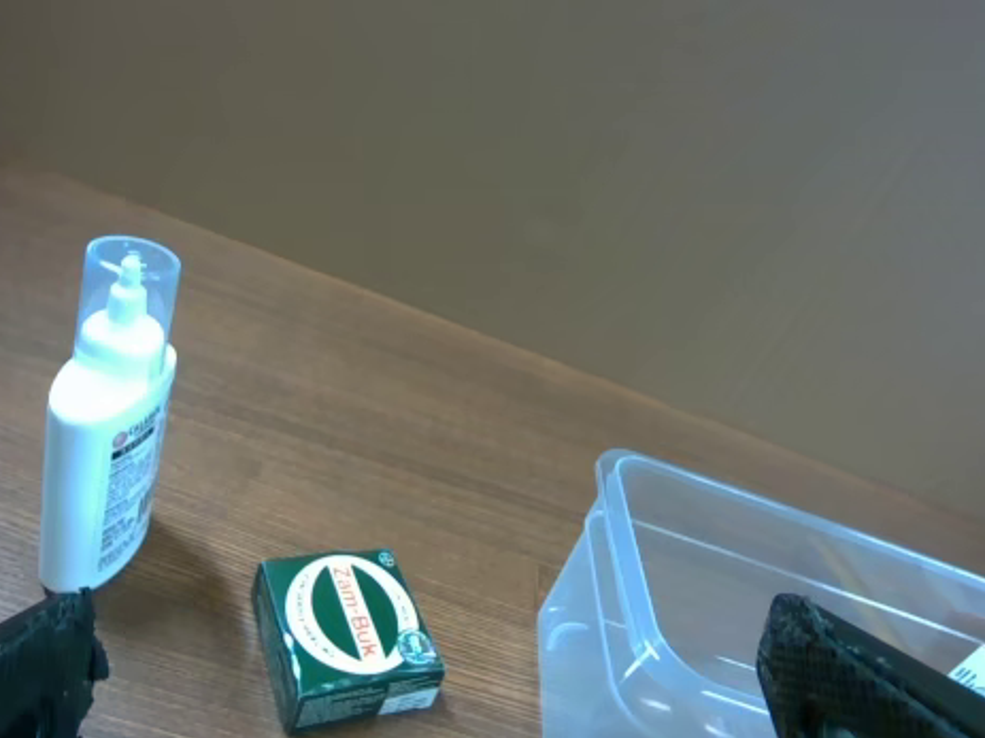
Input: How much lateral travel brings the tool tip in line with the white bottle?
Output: 10.8 cm left, roughly.
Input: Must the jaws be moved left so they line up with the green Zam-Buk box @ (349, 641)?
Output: yes
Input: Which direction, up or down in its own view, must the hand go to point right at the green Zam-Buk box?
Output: Move the hand down.
